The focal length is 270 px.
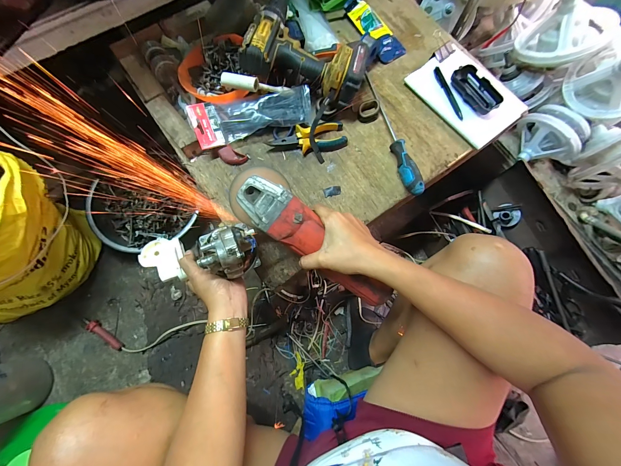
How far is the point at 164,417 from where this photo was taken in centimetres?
32.8

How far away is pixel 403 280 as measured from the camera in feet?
1.033

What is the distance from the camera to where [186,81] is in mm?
520

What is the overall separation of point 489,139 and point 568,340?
0.393m

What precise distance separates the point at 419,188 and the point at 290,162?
24.5cm

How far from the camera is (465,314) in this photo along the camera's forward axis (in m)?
0.293

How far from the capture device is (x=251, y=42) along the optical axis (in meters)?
0.449

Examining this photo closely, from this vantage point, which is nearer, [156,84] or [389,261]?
[389,261]

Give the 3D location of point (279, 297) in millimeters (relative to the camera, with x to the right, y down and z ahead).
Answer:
(-90, 187, 773)

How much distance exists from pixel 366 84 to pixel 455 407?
1.958 ft

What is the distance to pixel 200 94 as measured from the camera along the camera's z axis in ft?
1.670

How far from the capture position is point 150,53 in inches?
20.38

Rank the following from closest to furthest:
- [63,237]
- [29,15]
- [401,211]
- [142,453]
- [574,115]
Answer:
1. [142,453]
2. [29,15]
3. [574,115]
4. [63,237]
5. [401,211]

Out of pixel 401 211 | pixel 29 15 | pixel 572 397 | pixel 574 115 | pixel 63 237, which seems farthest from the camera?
pixel 401 211

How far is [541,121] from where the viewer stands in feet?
2.058

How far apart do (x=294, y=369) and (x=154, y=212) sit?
1.828ft

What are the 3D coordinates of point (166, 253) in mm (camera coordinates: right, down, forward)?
(-231, 33, 429)

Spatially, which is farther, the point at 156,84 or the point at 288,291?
the point at 288,291

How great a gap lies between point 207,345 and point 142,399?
9.3 centimetres

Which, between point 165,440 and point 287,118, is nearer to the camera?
point 165,440

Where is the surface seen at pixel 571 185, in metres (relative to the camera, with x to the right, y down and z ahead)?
(0.670, -0.123, 0.687)

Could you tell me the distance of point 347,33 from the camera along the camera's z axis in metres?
0.601

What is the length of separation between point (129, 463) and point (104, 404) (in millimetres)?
68
